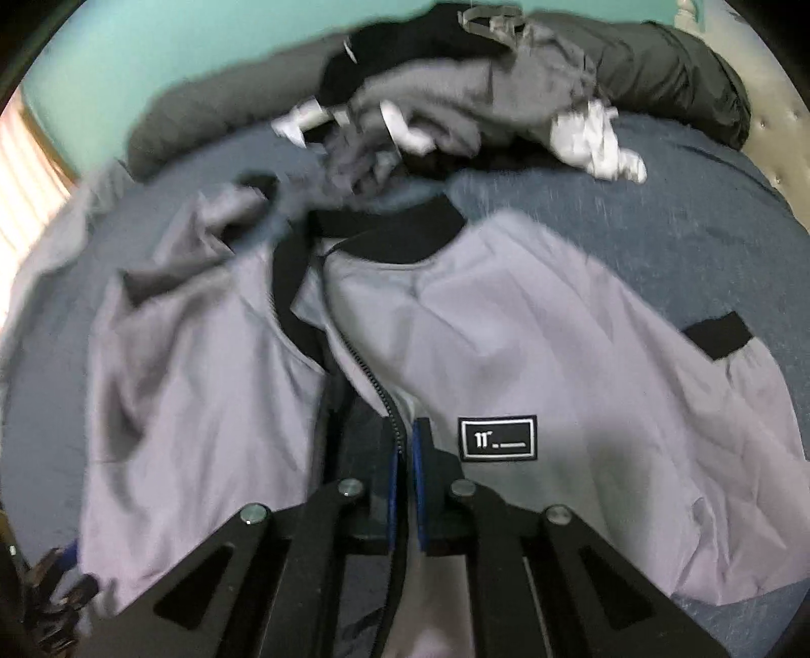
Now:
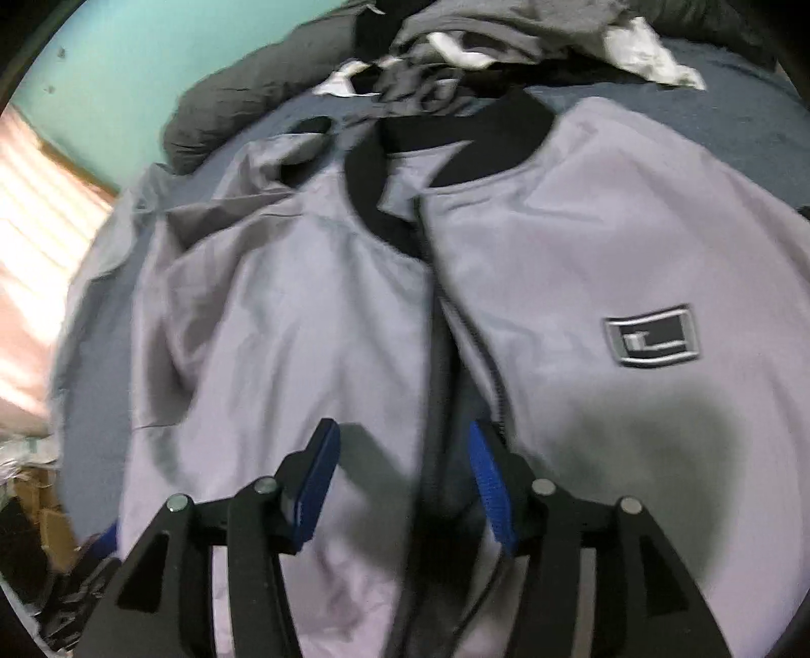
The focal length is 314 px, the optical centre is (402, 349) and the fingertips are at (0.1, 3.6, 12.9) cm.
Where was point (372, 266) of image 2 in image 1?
[281, 365]
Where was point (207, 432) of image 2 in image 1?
[155, 474]
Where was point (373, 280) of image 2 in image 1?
[279, 378]
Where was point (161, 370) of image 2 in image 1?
[115, 414]
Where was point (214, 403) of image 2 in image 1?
[160, 451]
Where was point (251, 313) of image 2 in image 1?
[189, 383]
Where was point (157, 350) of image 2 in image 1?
[111, 397]
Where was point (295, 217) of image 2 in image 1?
[229, 294]
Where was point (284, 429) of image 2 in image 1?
[214, 484]
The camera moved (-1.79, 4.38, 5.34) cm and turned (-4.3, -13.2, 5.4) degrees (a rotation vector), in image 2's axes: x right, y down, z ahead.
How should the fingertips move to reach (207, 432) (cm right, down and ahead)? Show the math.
Same point in image 1: (155, 474)
Lens distortion: too large to triangulate
Depth by eye ≈ 14.2 cm
Right of the camera ≈ -10.6 cm
Down from the camera ≈ 4.5 cm
From the fingertips = (right, down, depth) - fingertips = (-10.6, 4.5, 14.2) - (0.1, 3.6, 12.9) = (-10.7, 0.9, 1.3) cm
Between the fingers? no
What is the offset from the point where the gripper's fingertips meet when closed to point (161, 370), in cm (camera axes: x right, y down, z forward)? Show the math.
Same point in image 1: (115, 414)
Lens distortion: too large to triangulate
Depth by eye ≈ 16.4 cm
Right of the camera ≈ -16.2 cm
Down from the camera ≈ 1.4 cm
From the fingertips = (right, down, depth) - fingertips = (-16.2, 1.4, 16.4) - (0.1, 3.6, 12.9) = (-16.3, -2.2, 3.5) cm
Between the fingers? no
